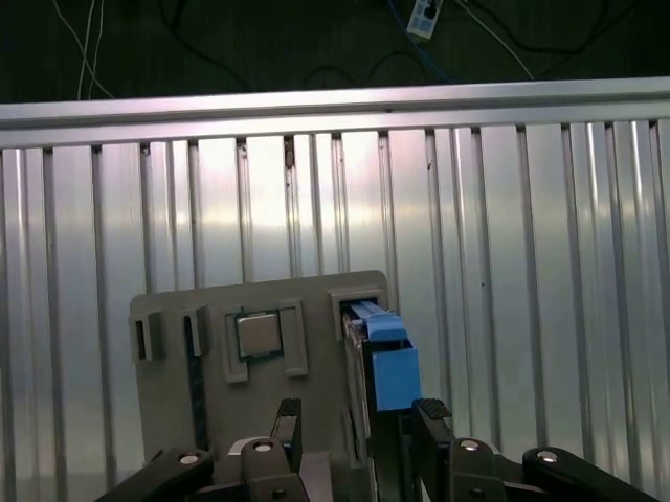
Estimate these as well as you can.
By my estimate, the holder at (327, 403) is 334 millimetres from the camera.
By my estimate, the square chip at (259, 335) is 324 millimetres from the camera.
By my estimate, pixel (669, 409) is 355 millimetres from the camera.
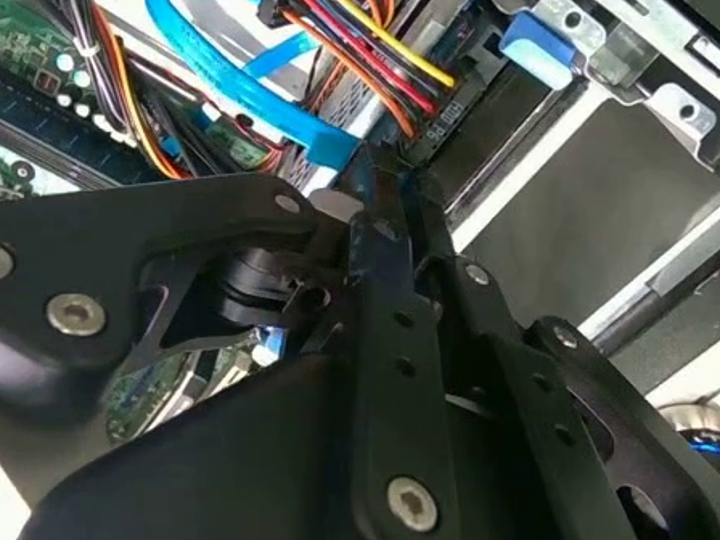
By my estimate, pixel (378, 180) is 133 millimetres from the camera.
By my estimate, pixel (23, 478) is 63 millimetres from the camera.
By my estimate, pixel (206, 272) is 105 millimetres from the camera.
